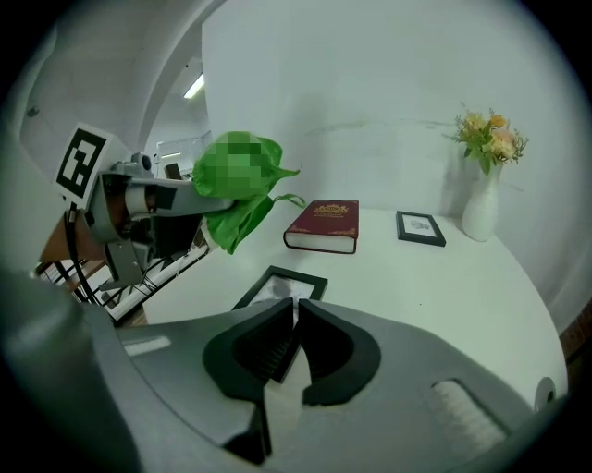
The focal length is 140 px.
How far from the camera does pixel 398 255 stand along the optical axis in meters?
0.24

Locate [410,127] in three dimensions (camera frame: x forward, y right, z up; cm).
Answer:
(27.7, 32.3, 30.3)

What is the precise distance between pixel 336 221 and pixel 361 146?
277 millimetres

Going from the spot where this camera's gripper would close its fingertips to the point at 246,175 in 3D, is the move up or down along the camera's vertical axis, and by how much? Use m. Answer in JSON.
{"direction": "up", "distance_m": 0.099}

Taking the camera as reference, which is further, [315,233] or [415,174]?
[415,174]

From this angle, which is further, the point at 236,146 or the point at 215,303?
the point at 215,303

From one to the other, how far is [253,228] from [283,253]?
148 mm

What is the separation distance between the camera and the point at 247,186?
0.352ft

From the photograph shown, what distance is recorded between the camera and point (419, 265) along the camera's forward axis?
0.20m

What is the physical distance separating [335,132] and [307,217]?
12.00 inches

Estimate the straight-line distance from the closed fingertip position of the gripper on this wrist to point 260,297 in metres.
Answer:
0.12

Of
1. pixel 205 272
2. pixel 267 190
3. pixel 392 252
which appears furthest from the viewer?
pixel 205 272

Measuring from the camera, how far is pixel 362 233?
330 mm

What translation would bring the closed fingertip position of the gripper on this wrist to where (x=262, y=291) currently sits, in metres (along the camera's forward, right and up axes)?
(0.103, -0.050, -0.040)

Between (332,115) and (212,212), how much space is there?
0.47 meters

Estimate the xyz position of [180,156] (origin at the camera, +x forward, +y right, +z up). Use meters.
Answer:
(2.965, -3.298, 2.171)

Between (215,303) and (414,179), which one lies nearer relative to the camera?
(215,303)

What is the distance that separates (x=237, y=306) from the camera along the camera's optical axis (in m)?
0.19

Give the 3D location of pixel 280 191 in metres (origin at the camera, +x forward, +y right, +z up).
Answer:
(0.598, -0.074, 0.184)

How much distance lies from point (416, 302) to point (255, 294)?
24.2cm

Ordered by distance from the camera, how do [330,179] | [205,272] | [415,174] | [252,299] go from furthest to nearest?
[330,179], [415,174], [205,272], [252,299]

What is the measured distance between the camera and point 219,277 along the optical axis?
0.26 m

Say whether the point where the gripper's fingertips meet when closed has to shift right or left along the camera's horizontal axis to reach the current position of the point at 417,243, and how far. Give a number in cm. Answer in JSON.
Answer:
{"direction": "right", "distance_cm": 27.5}

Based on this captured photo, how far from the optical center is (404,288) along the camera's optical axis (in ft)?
0.58

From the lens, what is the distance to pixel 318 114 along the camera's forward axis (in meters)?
0.38

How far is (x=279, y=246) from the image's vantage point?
33.6 cm
